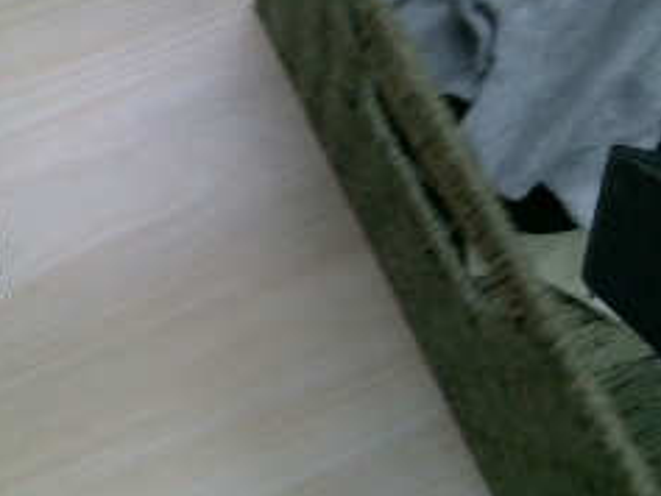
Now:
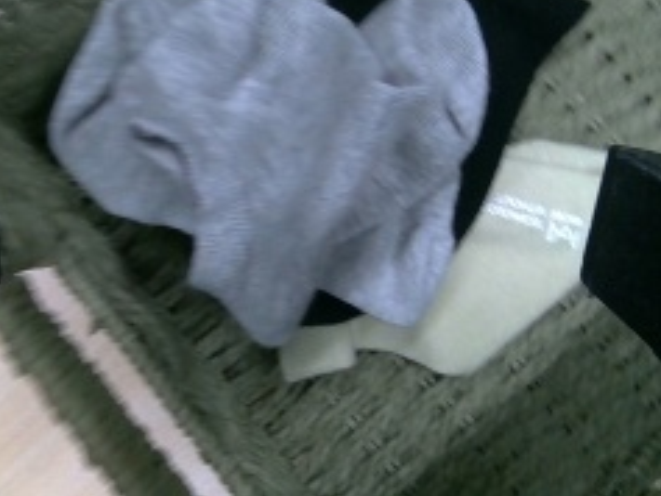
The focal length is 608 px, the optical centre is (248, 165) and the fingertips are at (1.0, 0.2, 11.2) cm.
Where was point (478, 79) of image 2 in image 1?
out of view
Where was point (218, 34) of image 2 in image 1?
out of view
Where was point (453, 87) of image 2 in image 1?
out of view
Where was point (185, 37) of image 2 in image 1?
out of view
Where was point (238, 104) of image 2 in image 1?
[518, 19]
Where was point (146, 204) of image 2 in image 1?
[433, 70]
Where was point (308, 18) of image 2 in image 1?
out of view
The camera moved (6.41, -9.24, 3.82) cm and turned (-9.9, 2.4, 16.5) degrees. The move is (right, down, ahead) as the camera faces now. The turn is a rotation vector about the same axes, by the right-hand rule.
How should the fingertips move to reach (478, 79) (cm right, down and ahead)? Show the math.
In image 1: out of view, so can't triangulate
Estimated depth: about 17.0 cm
Right of the camera = (x - centre x) * depth / focal length = (478 - 248) * 17.0 / 608 = 6.4 cm
Down from the camera = (y - centre y) * depth / focal length = (79 - 165) * 17.0 / 608 = -2.4 cm
From the fingertips = (right, down, depth) - fingertips = (6.4, -2.4, 17.0) - (1.0, 0.2, 11.2) = (5.4, -2.6, 5.8) cm
Is that point where the fingertips would close? no
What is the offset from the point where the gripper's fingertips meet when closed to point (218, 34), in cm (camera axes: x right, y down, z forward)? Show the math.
In image 1: out of view, so can't triangulate
Estimated depth: about 17.2 cm
Right of the camera = (x - centre x) * depth / focal length = (218 - 248) * 17.2 / 608 = -0.8 cm
Down from the camera = (y - centre y) * depth / focal length = (34 - 165) * 17.2 / 608 = -3.7 cm
From the fingertips = (right, down, depth) - fingertips = (-0.8, -3.7, 17.2) - (1.0, 0.2, 11.2) = (-1.8, -3.9, 6.0) cm
Is that point where the fingertips would close? no
